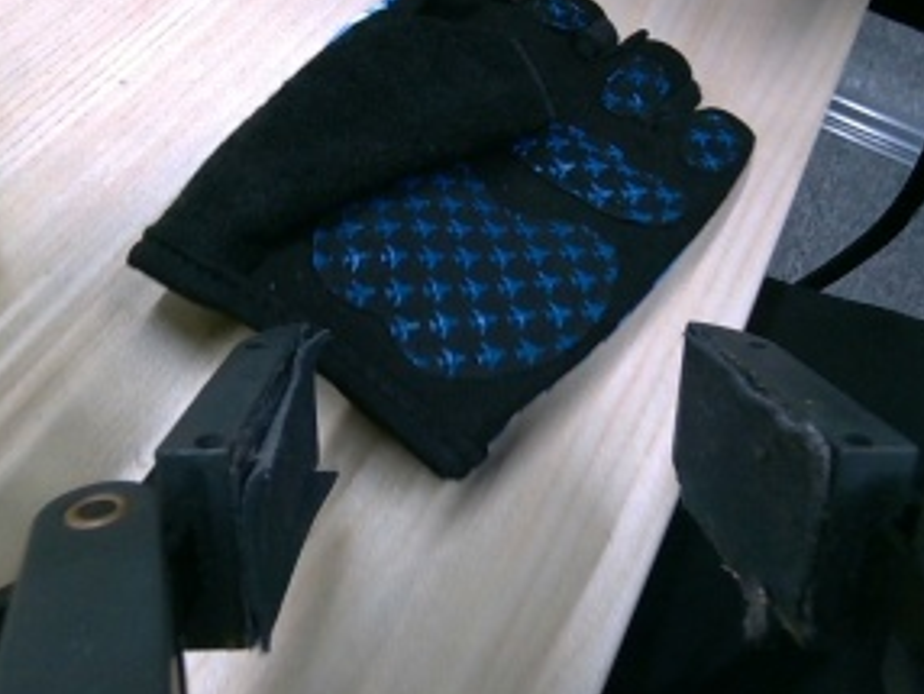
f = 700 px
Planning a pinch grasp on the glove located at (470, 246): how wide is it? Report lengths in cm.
approximately 7.7 centimeters
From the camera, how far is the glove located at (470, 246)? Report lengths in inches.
approximately 5.0 inches
